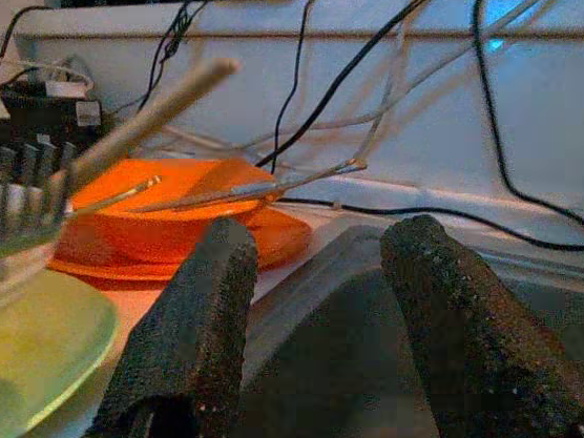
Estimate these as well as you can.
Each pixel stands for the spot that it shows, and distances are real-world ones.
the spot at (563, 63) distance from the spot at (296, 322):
32.5 cm.
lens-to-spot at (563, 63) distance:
36.4 cm.
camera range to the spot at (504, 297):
6.8 cm.
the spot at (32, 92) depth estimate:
58.3 cm.
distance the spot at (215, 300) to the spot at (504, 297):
4.7 cm.
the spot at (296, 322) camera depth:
27.1 cm.
